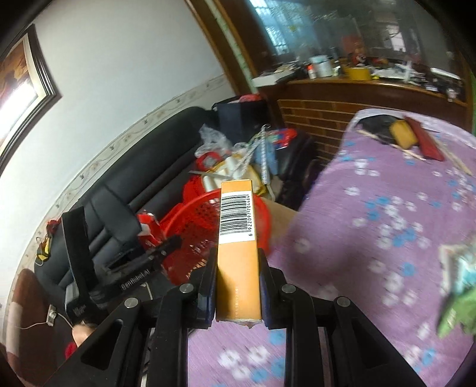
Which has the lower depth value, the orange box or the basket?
orange box
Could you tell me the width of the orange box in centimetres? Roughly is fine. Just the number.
2
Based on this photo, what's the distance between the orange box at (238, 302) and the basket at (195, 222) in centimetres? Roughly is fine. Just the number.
31
